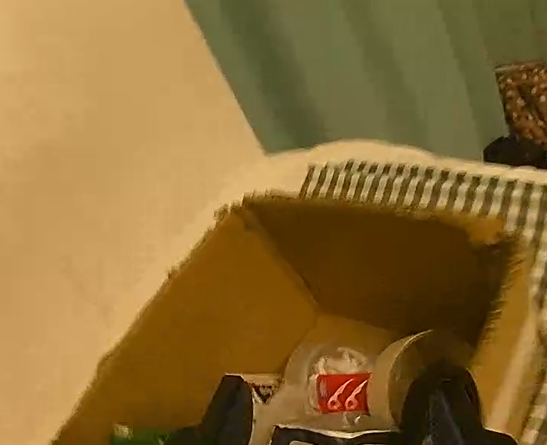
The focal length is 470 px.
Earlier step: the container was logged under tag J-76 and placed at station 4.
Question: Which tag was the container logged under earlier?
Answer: J-76

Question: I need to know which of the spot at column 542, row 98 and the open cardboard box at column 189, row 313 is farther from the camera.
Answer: the spot at column 542, row 98

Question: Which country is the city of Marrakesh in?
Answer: Morocco

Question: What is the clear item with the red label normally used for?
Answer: It is normally used for holding a drink.

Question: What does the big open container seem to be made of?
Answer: It seems to be made of brown cardboard.

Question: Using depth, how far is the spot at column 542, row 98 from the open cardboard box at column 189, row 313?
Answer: 136.7 cm

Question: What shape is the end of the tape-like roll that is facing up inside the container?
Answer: Round, like a ring

